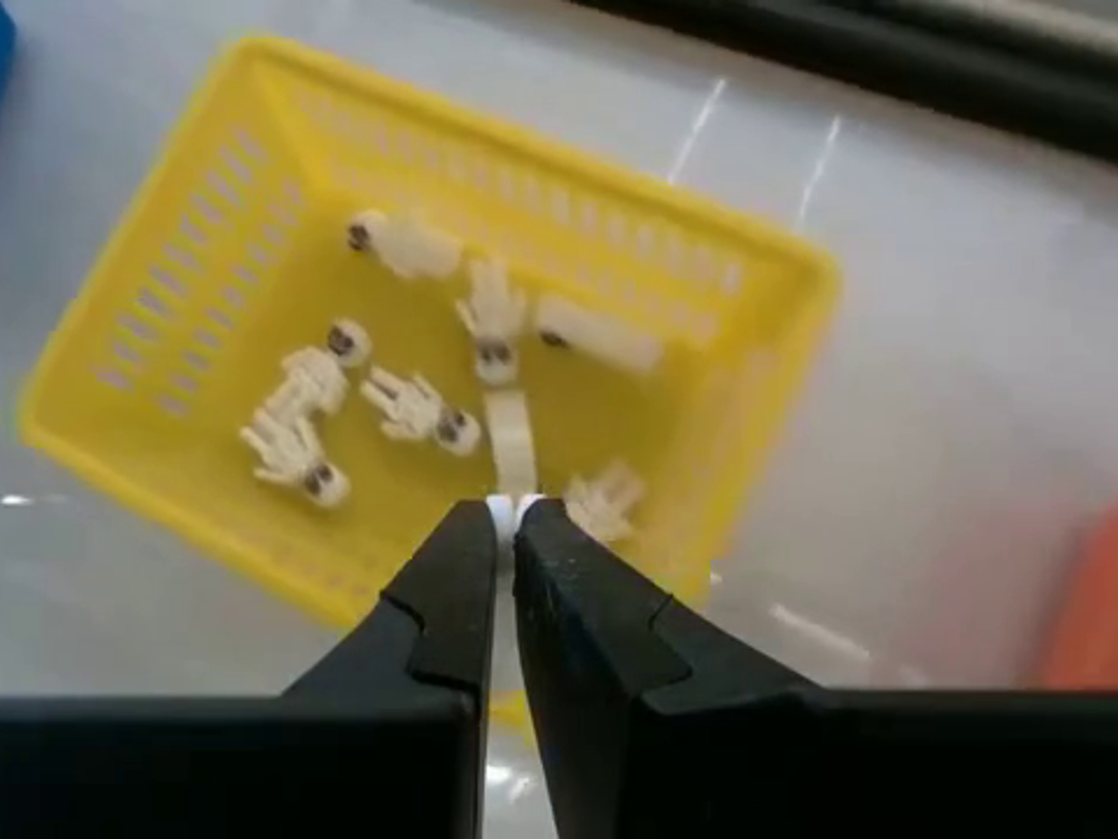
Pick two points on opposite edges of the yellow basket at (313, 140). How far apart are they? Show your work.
Real size ≈ 15.1 cm
Edge pixels: (122, 228), (737, 509)
Size in the image = sqrt((737 - 122)^2 + (509 - 228)^2) = 676 px
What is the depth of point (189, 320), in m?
0.205
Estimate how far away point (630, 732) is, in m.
0.062
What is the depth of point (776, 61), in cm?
22.5
